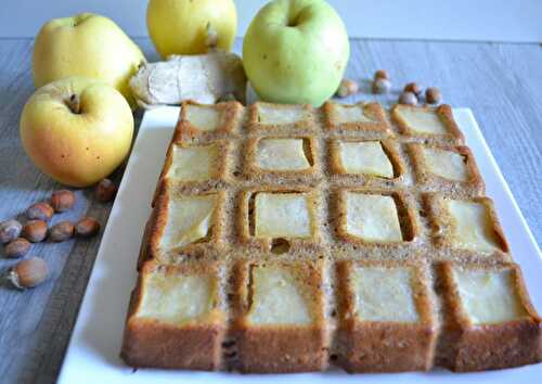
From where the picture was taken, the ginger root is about 65 cm away.
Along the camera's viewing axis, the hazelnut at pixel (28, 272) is 52 cm out.
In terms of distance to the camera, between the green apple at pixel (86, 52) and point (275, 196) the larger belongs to the green apple at pixel (86, 52).
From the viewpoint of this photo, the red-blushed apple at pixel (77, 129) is 56 cm away.
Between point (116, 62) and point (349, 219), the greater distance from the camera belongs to point (116, 62).
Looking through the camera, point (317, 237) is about 50 cm away.
